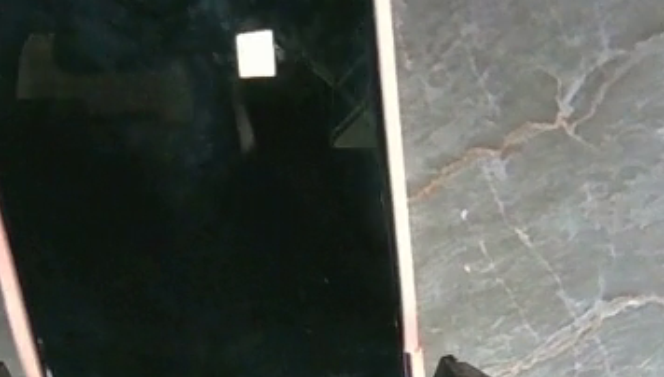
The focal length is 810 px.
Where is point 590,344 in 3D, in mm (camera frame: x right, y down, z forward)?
(57, 35, 185)

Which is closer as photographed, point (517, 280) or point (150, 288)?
point (150, 288)

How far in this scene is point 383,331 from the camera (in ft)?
0.537

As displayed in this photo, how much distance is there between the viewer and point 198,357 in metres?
0.152

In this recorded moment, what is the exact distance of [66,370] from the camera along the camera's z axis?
0.144 metres

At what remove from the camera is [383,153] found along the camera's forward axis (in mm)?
154

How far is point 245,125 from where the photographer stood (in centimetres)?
14.5

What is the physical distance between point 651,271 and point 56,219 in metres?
0.128

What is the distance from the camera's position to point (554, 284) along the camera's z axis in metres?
0.180

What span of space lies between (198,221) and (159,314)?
1.9 centimetres

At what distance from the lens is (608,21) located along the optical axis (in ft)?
0.555

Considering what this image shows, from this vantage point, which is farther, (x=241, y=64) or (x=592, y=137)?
(x=592, y=137)

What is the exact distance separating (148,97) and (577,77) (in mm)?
86

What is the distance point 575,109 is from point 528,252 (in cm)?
3.1

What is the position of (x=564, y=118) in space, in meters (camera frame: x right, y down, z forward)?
(0.046, -0.013, 0.171)

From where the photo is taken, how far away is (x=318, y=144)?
0.493 ft

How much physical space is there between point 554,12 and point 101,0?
86 millimetres

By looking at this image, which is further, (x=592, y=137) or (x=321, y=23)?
(x=592, y=137)

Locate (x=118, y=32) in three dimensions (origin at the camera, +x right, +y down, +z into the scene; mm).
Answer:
(-36, -26, 133)

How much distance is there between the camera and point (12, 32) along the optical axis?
12.8 cm

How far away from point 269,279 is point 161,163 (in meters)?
0.031
